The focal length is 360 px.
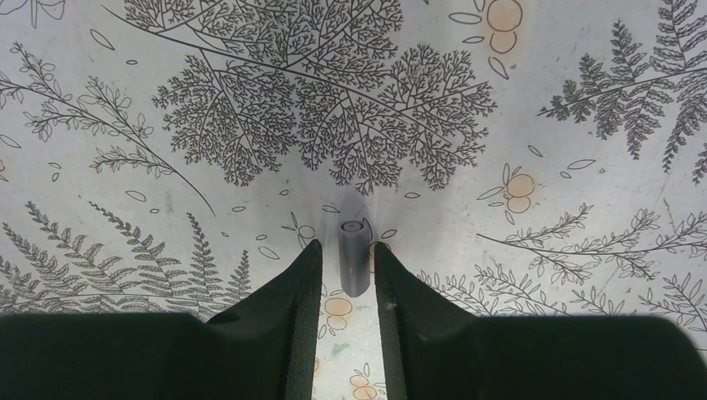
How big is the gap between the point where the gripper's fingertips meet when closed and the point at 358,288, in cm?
2.0

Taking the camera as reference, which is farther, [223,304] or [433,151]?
[223,304]

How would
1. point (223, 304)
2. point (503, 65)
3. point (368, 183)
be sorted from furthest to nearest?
1. point (223, 304)
2. point (368, 183)
3. point (503, 65)

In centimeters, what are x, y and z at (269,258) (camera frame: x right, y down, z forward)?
(-3.8, 2.4, 15.8)

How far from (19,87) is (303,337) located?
0.462 ft

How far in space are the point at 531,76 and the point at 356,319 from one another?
12.4 centimetres

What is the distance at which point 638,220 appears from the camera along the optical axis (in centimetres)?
13.8

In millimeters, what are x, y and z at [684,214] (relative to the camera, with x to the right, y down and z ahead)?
(126, 4, 136)

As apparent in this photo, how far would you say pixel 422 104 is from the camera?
12.5cm

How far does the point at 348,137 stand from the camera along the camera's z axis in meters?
0.131

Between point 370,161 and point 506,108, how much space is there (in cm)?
5.1

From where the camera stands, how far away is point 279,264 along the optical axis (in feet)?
0.521

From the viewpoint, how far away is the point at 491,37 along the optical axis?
0.114m

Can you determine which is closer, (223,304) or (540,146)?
(540,146)

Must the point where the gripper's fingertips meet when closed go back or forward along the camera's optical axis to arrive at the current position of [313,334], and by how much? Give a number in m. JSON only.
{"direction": "back", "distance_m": 0.032}

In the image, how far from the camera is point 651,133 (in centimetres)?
12.3

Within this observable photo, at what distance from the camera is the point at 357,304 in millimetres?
165

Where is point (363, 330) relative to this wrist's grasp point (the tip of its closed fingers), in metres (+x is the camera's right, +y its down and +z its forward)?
(0.006, 0.042, 0.023)

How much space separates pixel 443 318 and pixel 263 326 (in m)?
0.036

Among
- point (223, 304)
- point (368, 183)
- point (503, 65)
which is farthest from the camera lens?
point (223, 304)

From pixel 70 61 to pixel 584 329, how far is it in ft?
0.547

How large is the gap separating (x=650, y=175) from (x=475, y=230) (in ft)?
0.213

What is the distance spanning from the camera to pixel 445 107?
0.408 feet

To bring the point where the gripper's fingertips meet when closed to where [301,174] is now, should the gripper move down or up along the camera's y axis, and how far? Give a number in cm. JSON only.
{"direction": "up", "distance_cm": 3.0}

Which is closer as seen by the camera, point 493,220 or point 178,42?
point 178,42

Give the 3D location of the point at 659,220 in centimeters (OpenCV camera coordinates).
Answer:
(11.8, 0.6, 13.7)

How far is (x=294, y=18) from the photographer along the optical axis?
0.116 m
